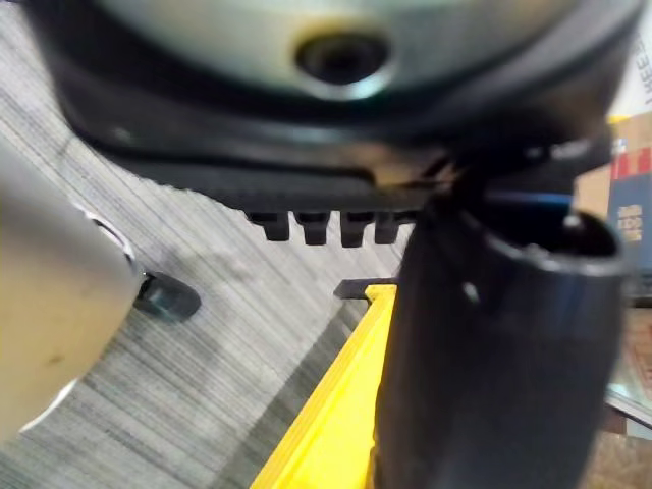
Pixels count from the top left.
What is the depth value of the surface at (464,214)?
That's 2 in.
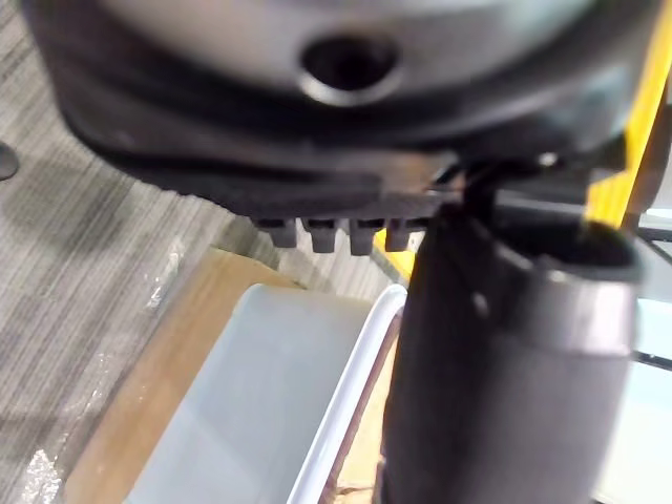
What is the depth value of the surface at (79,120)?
That's 2 in.
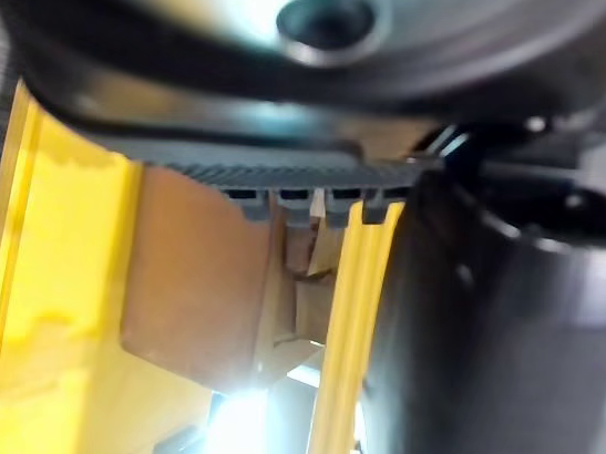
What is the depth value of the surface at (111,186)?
That's 23 in.
